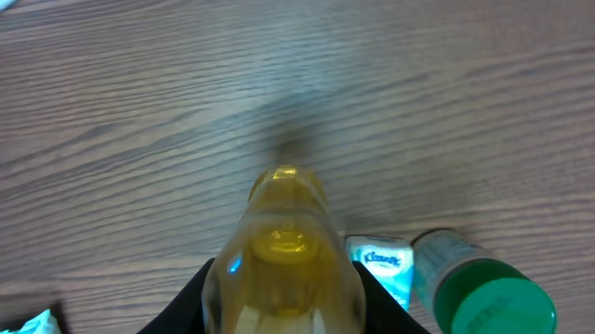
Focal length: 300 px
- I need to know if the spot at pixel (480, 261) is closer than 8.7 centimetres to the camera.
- No.
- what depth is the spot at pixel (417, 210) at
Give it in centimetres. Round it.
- 26 centimetres.
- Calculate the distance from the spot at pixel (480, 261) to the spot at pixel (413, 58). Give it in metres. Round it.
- 0.16 metres.
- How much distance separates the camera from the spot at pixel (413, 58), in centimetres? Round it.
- 24 centimetres.
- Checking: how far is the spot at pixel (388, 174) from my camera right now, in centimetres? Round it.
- 25 centimetres.
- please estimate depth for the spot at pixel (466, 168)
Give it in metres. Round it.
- 0.25 metres.
